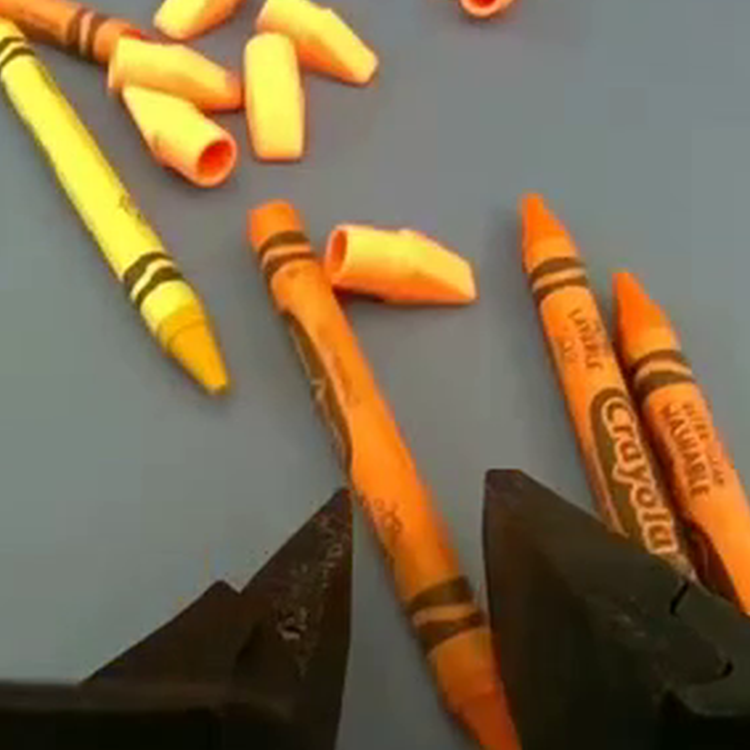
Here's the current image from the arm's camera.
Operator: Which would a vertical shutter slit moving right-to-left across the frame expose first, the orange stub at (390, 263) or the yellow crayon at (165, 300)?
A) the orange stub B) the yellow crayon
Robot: A)
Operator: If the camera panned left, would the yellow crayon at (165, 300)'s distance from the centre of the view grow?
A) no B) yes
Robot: A)
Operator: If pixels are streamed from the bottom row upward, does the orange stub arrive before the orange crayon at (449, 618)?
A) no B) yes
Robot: A)
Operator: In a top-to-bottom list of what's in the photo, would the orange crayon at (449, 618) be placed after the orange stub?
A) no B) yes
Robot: B)
